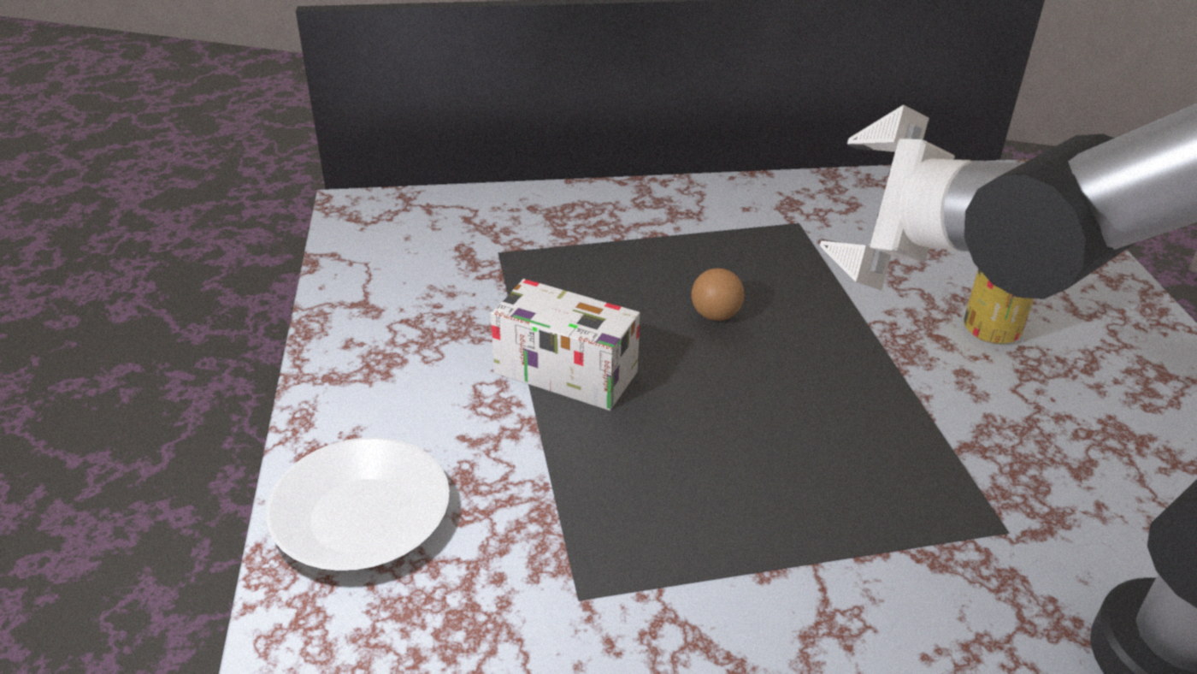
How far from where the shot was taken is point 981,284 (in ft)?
3.540

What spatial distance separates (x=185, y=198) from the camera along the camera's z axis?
284.3 centimetres

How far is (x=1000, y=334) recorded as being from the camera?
3.579 ft

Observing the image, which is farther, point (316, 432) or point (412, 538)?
point (316, 432)

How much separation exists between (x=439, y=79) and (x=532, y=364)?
0.555 metres

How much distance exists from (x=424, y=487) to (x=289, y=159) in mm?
2343

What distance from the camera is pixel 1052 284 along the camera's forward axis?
26.70 inches

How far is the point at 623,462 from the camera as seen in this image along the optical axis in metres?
0.955

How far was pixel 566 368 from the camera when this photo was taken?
1.004m

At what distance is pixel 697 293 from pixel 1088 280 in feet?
1.567

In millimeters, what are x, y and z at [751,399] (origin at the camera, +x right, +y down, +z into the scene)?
(152, 62, 1028)

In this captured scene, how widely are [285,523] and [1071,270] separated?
63.8 cm

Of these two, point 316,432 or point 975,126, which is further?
point 975,126

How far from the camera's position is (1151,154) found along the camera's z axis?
2.030ft

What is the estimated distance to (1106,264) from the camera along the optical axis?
123.2cm

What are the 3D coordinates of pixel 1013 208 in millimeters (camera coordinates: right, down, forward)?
(273, -85, 679)

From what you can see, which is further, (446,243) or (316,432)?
(446,243)

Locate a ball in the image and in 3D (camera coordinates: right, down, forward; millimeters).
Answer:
(717, 294), at (126, -45, 1092)
